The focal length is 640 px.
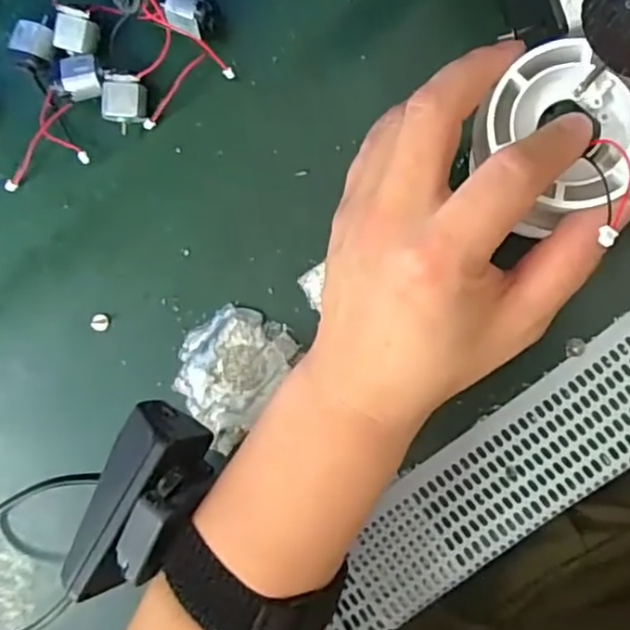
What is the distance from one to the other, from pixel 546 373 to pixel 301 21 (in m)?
0.199

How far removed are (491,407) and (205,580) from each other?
13.4 cm

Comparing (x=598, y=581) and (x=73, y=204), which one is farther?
(x=73, y=204)

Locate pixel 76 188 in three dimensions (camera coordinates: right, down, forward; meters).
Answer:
(-0.117, -0.064, 0.321)

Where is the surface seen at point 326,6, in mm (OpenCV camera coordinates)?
(5, -146, 287)

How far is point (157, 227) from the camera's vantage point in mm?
318

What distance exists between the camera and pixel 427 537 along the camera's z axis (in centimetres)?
29.7

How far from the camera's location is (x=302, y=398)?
0.235 metres

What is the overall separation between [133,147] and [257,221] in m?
0.072

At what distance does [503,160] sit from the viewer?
173 millimetres

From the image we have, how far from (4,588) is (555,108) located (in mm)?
346

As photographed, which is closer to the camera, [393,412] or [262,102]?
[393,412]

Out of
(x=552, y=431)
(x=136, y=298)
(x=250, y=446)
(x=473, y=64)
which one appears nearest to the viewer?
(x=473, y=64)

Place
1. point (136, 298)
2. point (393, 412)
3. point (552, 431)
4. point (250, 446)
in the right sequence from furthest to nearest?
point (136, 298)
point (552, 431)
point (250, 446)
point (393, 412)

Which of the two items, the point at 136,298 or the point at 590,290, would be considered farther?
the point at 136,298

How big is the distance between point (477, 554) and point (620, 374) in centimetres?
10.1

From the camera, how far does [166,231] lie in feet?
1.042

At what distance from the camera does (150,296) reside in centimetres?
32.2

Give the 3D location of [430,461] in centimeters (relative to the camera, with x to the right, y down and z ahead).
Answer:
(5.3, 6.5, 29.6)

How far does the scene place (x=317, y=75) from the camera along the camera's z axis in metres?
0.290

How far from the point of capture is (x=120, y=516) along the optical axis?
0.262 metres

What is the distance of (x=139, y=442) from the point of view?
26.2 cm

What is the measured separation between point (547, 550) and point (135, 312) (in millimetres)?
228
